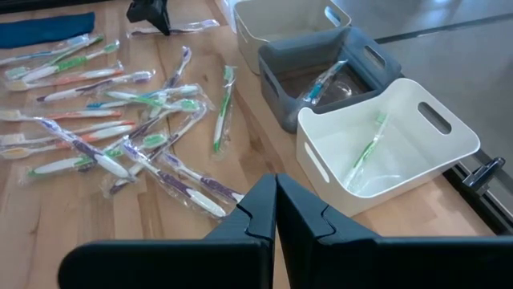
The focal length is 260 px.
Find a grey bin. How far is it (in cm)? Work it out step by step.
Position in the image: (296, 59)
Endpoints: (264, 96), (377, 44)
Apparent span = sqrt((377 - 264)^2 + (96 - 44)^2) = 124 px
Actual span ≈ 20.6 cm
Distance from the camera = focal length * actual span / apparent span = 260 * 20.6 / 124 = 43.2 cm
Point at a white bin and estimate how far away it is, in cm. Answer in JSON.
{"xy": [419, 149], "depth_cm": 38.8}
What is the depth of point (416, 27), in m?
2.169
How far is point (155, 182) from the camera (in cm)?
35.5
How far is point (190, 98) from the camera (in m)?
0.449
